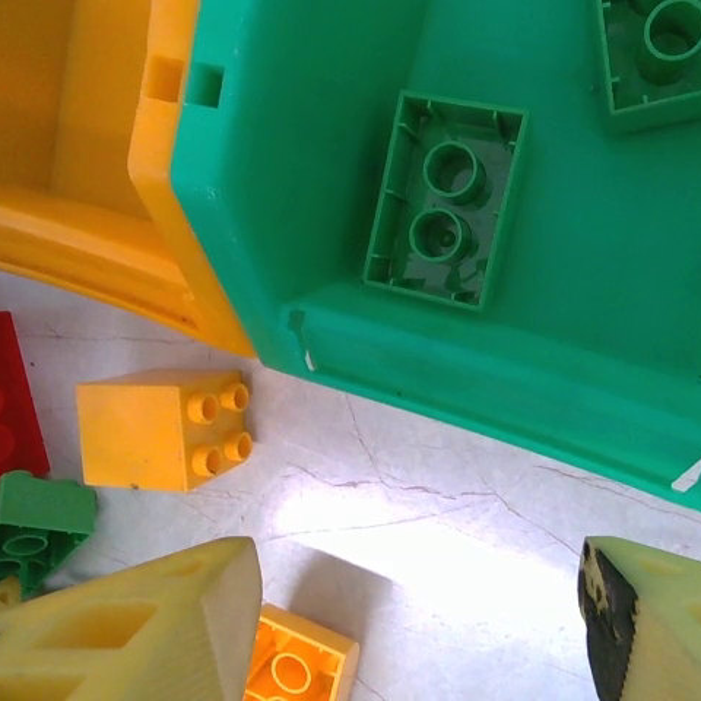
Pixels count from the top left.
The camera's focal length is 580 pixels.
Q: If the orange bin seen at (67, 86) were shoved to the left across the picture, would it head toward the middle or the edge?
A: The edge
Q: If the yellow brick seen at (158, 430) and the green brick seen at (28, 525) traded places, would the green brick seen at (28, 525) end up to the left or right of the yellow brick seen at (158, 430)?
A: Right
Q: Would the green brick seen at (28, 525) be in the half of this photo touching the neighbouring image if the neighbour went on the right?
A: No
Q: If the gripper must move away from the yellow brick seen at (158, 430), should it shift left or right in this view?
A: Right
